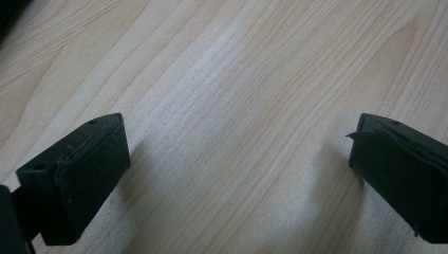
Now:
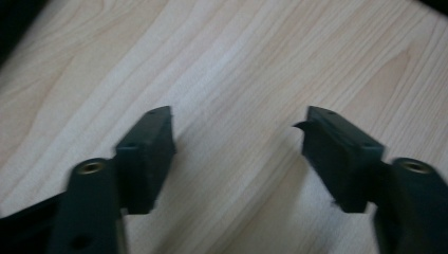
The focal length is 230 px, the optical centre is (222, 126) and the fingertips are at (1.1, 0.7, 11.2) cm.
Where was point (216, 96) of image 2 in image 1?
[211, 81]
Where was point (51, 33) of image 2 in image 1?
[40, 24]
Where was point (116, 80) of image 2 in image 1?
[109, 68]
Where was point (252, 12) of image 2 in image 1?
out of view
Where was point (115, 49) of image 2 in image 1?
[107, 36]
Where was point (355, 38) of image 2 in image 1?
[357, 12]
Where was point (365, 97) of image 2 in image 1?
[372, 71]
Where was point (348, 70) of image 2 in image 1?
[352, 44]
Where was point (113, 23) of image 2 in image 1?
[104, 11]
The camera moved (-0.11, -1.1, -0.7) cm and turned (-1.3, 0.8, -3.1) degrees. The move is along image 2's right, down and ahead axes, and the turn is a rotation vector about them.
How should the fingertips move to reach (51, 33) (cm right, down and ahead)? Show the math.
In image 1: (40, 24)
Lens distortion: small
Corrected for the turn = (40, 24) rotated by (1.3, -0.8, 3.1) degrees = (39, 6)
Parallax in y = 6 - 33 = -27 px
Pixels from centre = 6 - 126 = -120 px
Depth = (focal length * move down - pixels from centre * move ahead) / parallax = (230 * (-1.1) - (-120) * (-0.7)) / (-27) = (-253 - 84) / (-27) = -337 / (-27) = 12.5 cm
Right of the camera ≈ -9.5 cm
Down from the camera ≈ -5.1 cm
Offset = (right, down, depth) - fingertips = (-9.5, -5.1, 12.5) - (1.1, 0.7, 11.2) = (-10.6, -5.8, 1.3) cm
Between the fingers? no
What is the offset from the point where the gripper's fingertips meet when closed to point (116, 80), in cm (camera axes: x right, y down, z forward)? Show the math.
In image 1: (109, 68)
Lens distortion: small
Corrected for the turn = (109, 68) rotated by (1.3, -0.8, 3.1) degrees = (108, 56)
Parallax in y = 56 - 80 = -24 px
Pixels from centre = 56 - 126 = -70 px
Depth = (focal length * move down - pixels from centre * move ahead) / parallax = (230 * (-1.1) - (-70) * (-0.7)) / (-24) = (-253 - 49) / (-24) = -302 / (-24) = 12.6 cm
Right of the camera = (x - centre x) * depth / focal length = (116 - 222) * 12.6 / 230 = -5.8 cm
Down from the camera = (y - centre y) * depth / focal length = (80 - 126) * 12.6 / 230 = -2.5 cm
Offset = (right, down, depth) - fingertips = (-5.8, -2.5, 12.6) - (1.1, 0.7, 11.2) = (-6.9, -3.2, 1.4) cm
Between the fingers? no
